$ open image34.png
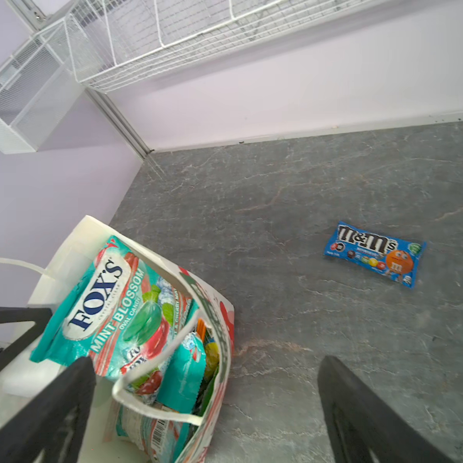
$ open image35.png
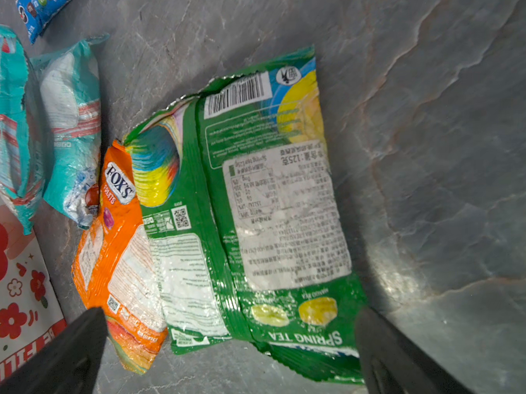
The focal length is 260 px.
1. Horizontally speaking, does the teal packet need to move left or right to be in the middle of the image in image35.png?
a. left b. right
b
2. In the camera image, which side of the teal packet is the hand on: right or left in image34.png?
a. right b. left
a
